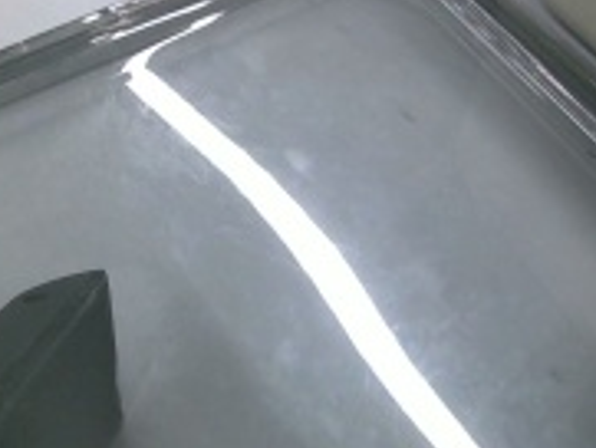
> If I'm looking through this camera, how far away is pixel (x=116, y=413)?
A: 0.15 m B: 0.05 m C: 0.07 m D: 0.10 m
D
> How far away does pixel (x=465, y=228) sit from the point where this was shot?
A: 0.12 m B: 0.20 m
A
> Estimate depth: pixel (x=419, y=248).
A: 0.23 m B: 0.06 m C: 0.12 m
C
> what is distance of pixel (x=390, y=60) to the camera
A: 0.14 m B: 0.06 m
A
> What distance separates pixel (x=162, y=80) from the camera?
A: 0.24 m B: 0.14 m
B
